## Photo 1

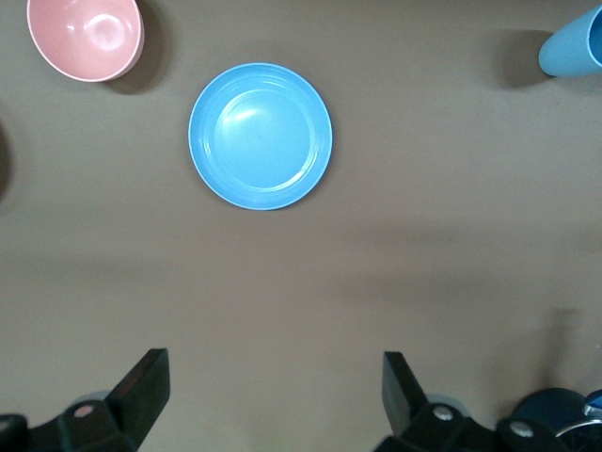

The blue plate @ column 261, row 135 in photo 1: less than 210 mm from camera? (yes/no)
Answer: No
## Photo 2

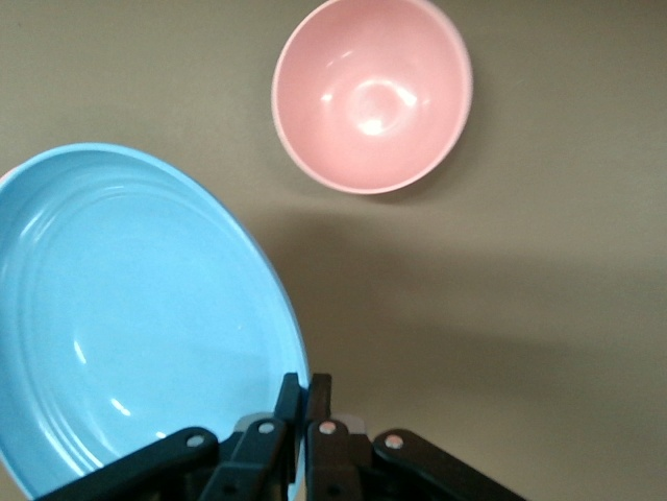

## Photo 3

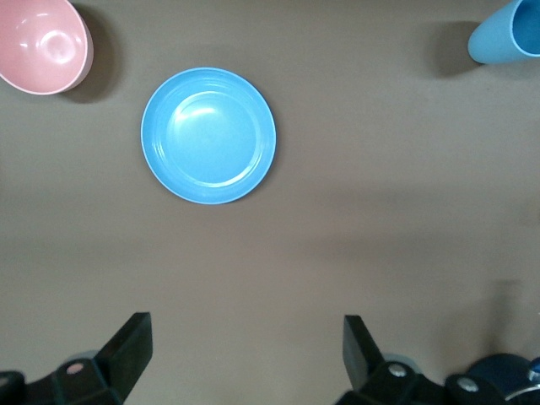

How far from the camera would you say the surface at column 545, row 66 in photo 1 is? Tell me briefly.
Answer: Approximately 503 mm.
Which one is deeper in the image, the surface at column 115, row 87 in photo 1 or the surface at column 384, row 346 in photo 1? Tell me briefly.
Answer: That would be the surface at column 384, row 346 in photo 1.
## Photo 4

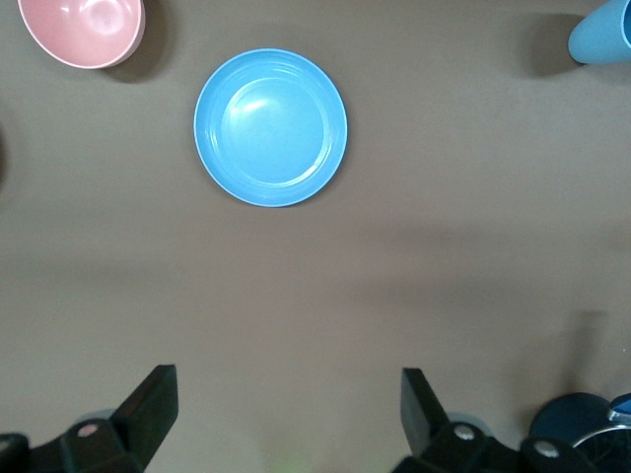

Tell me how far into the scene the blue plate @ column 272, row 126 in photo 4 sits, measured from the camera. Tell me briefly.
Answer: Roughly 514 mm.
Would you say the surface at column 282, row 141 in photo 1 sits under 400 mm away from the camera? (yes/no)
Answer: No
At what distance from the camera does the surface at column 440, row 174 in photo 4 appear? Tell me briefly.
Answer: Around 539 mm.
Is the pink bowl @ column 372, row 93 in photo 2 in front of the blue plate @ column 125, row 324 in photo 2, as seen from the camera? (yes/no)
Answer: No
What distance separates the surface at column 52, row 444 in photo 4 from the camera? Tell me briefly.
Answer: Roughly 104 mm.
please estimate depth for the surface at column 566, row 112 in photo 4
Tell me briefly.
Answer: About 521 mm from the camera.
